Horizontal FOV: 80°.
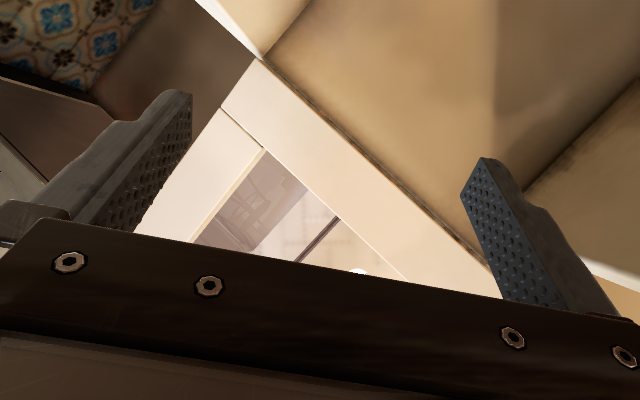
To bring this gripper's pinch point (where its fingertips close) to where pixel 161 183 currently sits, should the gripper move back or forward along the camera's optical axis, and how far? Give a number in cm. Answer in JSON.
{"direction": "back", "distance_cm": 2.9}

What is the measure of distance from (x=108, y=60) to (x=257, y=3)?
1.459m

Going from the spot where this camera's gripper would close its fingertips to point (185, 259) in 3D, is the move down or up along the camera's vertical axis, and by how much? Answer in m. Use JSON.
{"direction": "down", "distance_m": 0.030}

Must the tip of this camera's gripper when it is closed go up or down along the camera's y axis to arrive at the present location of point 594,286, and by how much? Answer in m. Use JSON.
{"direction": "down", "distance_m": 0.043}

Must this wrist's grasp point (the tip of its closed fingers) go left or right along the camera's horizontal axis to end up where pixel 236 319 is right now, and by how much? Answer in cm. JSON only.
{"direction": "left", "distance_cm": 1.8}

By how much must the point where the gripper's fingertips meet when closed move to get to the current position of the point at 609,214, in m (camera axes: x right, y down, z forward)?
(0.141, 0.028, 0.045)

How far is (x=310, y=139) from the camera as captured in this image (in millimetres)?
332

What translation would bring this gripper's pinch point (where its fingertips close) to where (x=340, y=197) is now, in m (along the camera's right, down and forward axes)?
(0.012, 0.018, 0.183)

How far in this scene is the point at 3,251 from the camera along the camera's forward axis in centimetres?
6.8

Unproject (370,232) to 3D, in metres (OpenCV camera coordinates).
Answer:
(0.044, 0.028, 0.333)

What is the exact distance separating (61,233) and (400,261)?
0.967 ft

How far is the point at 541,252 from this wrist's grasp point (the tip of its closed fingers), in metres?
0.079

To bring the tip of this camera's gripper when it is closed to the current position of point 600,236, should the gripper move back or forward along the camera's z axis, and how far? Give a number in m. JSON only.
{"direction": "forward", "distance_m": 0.036}

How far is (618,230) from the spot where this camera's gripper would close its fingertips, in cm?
14.0

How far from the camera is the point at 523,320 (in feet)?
0.223

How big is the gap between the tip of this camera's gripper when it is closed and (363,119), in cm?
20.3

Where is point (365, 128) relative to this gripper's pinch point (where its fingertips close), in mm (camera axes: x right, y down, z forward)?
(34, -44, 194)

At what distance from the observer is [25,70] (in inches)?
48.36

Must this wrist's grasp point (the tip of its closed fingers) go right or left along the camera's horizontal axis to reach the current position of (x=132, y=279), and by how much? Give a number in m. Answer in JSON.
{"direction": "left", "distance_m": 0.034}

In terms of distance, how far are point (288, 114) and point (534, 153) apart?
0.697 feet
